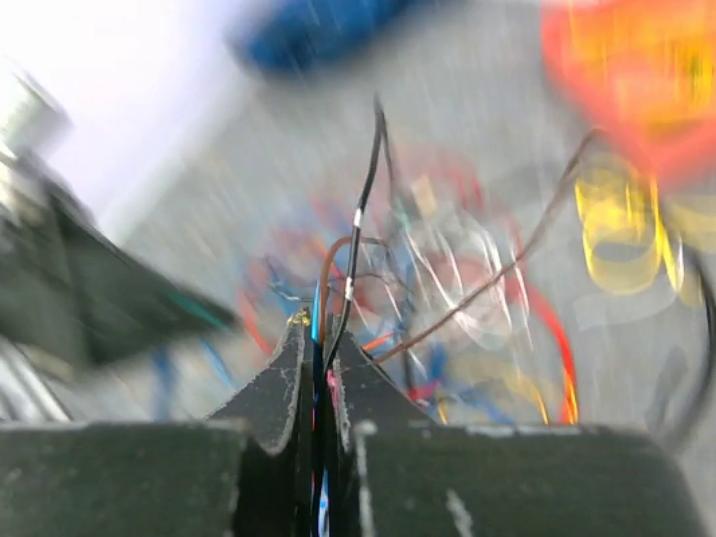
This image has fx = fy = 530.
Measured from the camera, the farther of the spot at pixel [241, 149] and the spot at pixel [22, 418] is the spot at pixel [241, 149].
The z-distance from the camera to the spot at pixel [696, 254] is 0.43 m.
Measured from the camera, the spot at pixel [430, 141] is 0.58 m away.
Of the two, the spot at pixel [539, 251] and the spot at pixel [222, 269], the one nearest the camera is the spot at pixel [539, 251].
